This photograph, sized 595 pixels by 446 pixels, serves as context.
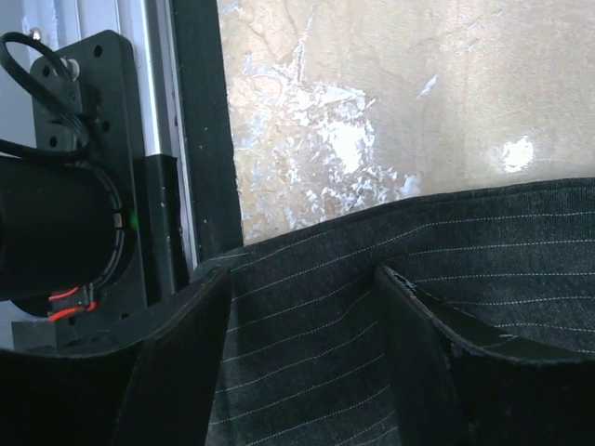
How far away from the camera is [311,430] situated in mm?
149

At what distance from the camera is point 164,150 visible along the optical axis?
0.185 metres

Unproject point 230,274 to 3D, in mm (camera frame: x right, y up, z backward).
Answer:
(-32, -19, -155)

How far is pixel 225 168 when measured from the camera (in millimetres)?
176

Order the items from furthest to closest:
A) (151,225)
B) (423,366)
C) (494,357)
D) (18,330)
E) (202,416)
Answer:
(18,330) → (151,225) → (202,416) → (423,366) → (494,357)

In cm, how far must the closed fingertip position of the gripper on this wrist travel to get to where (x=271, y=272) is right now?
1.2

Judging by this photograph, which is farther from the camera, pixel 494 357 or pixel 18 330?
pixel 18 330

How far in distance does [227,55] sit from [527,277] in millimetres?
158

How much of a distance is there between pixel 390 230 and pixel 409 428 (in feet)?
0.223

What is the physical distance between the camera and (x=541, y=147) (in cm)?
12.6

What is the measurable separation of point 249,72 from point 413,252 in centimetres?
10.9

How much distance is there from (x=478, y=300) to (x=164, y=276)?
14.4 cm

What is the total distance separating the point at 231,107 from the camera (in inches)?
6.78

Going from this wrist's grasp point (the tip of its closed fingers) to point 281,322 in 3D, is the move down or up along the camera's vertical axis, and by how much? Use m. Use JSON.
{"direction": "down", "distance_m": 0.021}

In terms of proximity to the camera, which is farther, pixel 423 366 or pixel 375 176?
pixel 375 176

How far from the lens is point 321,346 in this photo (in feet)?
0.490

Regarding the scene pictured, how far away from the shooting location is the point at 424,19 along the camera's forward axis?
13.9cm

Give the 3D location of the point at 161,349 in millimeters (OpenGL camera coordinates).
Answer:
(-31, -26, -79)

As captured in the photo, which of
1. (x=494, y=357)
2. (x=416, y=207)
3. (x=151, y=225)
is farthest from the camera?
(x=151, y=225)

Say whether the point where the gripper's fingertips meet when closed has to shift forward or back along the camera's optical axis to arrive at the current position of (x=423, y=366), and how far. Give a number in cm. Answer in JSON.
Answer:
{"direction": "back", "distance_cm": 6.1}

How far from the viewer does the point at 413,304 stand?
3.93 inches

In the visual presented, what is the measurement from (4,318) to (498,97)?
11.62 inches

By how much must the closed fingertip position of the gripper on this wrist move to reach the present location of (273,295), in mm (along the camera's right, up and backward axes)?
(-11, -9, -1)

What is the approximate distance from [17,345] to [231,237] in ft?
0.542

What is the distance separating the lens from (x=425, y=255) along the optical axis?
138mm

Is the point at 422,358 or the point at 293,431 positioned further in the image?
the point at 293,431

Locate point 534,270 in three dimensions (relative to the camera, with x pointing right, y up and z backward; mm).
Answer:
(79, -14, -125)
